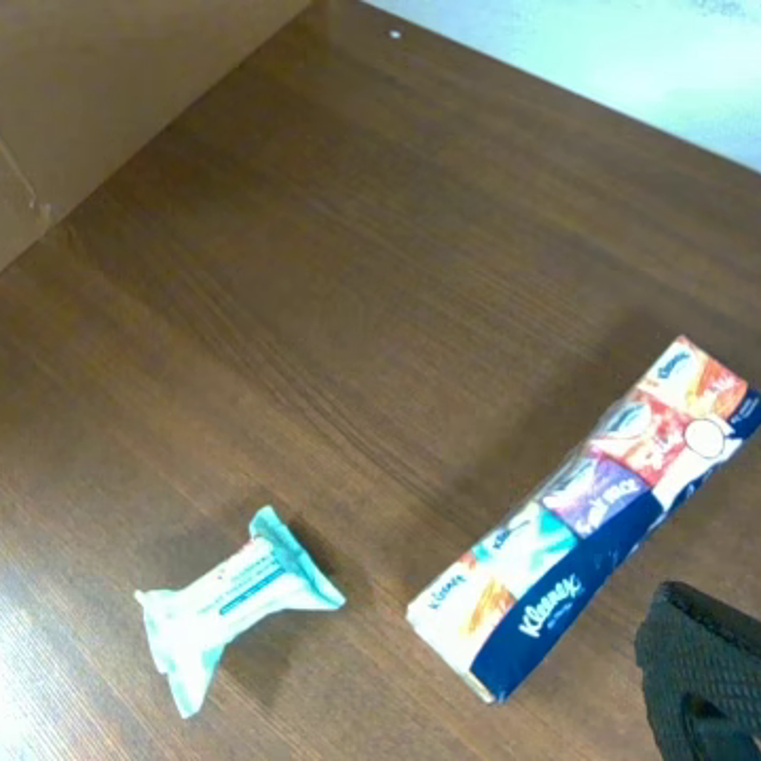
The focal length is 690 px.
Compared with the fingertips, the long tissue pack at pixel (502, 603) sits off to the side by 11.4 centimeters right.
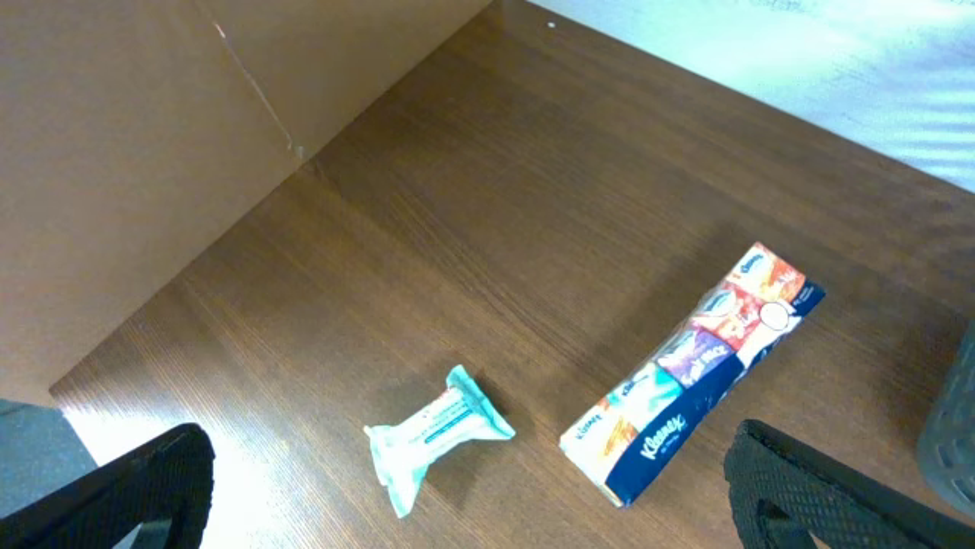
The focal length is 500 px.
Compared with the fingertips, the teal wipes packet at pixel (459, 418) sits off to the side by 2.6 centimeters left.
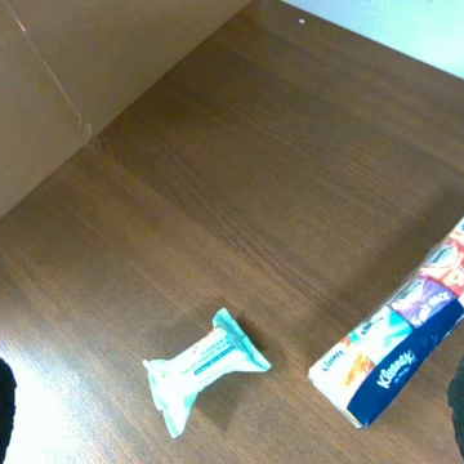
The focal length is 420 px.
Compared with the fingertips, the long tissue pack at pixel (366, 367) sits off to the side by 11.4 centimeters right.
